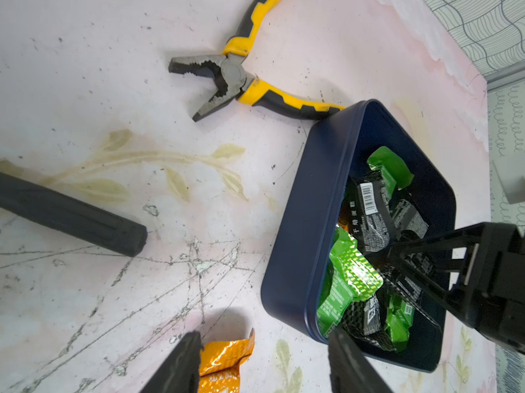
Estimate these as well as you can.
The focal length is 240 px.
Is a small leftward camera yaw a good way to centre the black-gripped handle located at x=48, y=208?
A) yes
B) no
A
If the black-gripped handle and the orange packet located at x=223, y=355 swapped places, which way would the black-gripped handle have to move across the image, right or left?
A) right
B) left
A
